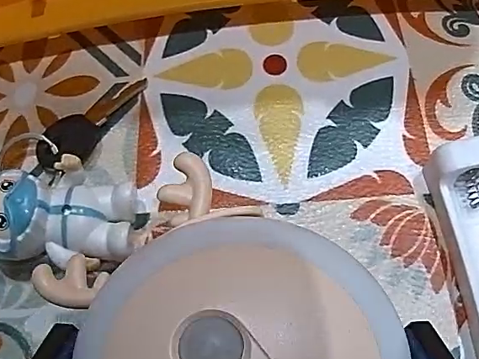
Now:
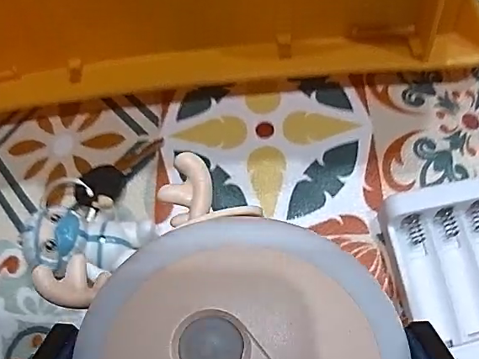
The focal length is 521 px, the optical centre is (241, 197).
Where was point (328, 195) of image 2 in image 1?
[360, 145]
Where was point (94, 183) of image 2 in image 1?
[61, 139]
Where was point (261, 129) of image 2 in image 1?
[270, 65]
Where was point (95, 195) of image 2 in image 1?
[60, 154]
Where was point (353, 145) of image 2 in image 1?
[388, 81]
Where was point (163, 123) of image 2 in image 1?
[147, 60]
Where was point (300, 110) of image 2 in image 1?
[319, 41]
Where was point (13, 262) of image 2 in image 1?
out of view
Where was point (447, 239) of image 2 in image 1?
out of view
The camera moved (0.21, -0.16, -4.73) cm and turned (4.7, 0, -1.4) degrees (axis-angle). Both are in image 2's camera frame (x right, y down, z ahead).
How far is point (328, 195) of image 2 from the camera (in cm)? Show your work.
Match in image 1: (360, 145)
Lens distortion: small
With the camera's turn undone = (360, 145) rotated by (-4.7, 0, 1.4) degrees = (360, 191)
Shift in x = 360 − 328 = 32 px
Pixels from centre = 360 − 241 = 119 px
Depth = (focal length × move right − pixels from centre × move ahead) / shift = (521 × 0.21 − 119 × (-4.73)) / 32 = (109.41 − (-562.87)) / 32 = 672.28 / 32 = 21.0 cm
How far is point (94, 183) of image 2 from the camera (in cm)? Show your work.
Match in image 1: (61, 139)
Lens distortion: too large to triangulate
Depth ≈ 21.8 cm
